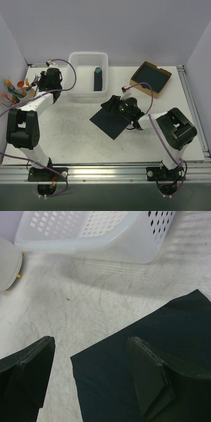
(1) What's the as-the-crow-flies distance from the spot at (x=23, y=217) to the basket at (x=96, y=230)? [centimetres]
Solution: 13.2 cm.
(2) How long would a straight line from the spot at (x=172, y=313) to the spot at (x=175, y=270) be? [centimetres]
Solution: 5.4 cm.
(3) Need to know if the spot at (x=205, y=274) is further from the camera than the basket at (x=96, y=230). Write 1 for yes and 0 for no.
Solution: 0
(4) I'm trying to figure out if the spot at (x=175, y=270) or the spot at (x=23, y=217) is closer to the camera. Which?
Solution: The spot at (x=175, y=270).
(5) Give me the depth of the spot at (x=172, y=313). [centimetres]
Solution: 20.0 cm.
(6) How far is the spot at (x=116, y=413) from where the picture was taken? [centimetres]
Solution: 20.5 cm.
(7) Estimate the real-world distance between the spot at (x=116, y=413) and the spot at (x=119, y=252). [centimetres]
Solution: 18.6 cm.
